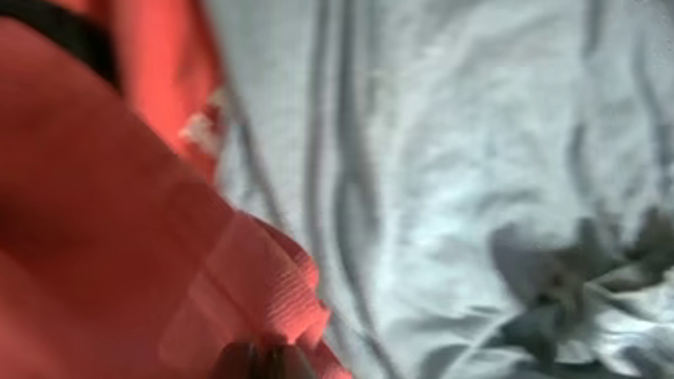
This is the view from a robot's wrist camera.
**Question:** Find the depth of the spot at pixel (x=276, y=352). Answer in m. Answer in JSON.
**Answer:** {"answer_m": 0.089}

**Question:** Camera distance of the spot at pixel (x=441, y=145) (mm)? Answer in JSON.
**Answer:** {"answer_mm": 280}

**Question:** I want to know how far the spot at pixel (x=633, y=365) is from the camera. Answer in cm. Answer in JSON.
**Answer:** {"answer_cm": 29.2}

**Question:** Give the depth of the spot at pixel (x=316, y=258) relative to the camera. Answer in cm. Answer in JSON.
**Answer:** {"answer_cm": 24.8}

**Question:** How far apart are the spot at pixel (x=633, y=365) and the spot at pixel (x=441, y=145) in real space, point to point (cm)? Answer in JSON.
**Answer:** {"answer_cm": 13.3}

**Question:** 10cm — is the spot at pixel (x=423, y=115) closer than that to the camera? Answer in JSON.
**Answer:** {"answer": false}

